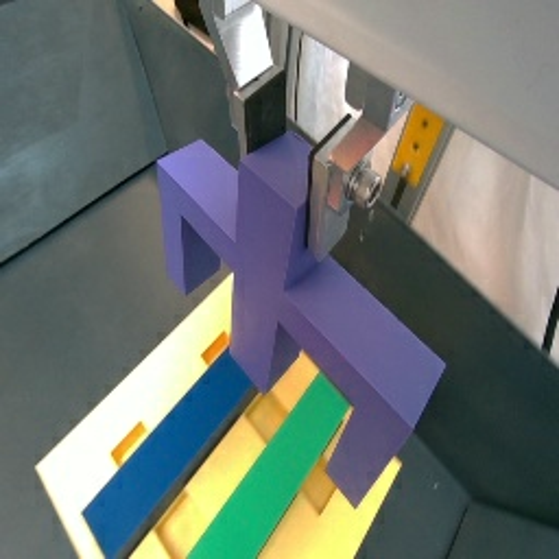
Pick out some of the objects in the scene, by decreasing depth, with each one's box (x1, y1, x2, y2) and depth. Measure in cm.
green block: [188, 376, 349, 559]; 25.9 cm
blue block: [83, 352, 253, 557]; 25.7 cm

